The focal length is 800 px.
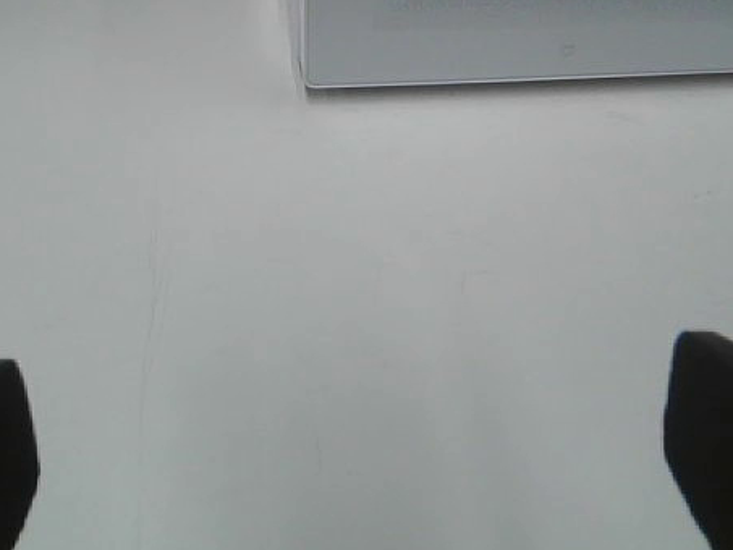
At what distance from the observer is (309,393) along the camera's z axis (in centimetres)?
41.6

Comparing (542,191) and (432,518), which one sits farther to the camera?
(542,191)

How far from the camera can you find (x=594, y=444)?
0.411 metres

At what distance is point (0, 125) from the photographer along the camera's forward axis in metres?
0.517

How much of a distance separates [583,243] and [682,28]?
17.4 cm

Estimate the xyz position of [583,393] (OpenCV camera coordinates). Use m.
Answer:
(0.113, 0.061, 0.426)

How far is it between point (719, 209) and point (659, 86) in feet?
0.383

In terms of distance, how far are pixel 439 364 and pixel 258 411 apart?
3.86 inches

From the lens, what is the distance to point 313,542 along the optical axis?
37.4 cm

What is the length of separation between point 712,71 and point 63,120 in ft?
1.487

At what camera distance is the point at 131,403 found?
1.338 ft

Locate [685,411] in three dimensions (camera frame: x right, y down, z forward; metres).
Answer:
(0.046, 0.020, 0.119)

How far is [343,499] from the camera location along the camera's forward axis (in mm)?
386

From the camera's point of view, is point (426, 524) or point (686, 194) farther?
point (686, 194)

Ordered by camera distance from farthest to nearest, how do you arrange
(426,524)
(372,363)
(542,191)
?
(542,191) > (372,363) > (426,524)

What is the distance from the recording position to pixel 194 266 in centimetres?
46.0

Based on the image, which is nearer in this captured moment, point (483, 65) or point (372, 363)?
point (372, 363)

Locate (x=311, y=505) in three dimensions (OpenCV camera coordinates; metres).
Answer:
(-0.026, 0.107, 0.384)

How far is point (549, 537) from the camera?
0.382 metres

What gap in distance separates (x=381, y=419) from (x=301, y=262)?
0.106 meters

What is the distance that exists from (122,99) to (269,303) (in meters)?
0.198

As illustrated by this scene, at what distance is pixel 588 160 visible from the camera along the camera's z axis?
20.72 inches

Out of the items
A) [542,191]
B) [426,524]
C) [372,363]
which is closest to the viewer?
[426,524]
